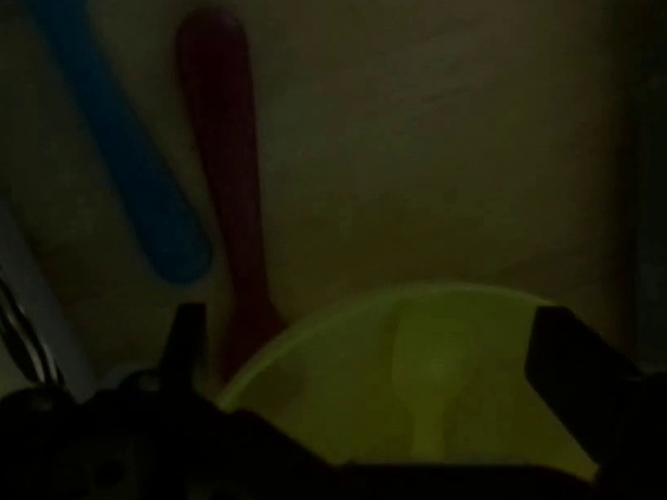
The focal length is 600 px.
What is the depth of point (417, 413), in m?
0.253
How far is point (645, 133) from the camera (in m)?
0.203
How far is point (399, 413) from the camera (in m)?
0.253
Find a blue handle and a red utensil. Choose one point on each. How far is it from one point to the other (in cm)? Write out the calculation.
Blue handle: pixel (172, 240), depth: about 21.0 cm
Red utensil: pixel (212, 37), depth: about 18.4 cm
Difference across the image: about 6.3 cm
Depth difference = 21.0 - 18.4 = 2.6 cm
Distance = sqrt(difference across the image^2 + depth difference^2) = sqrt(6.3^2 + 2.6^2) = 6.8 cm
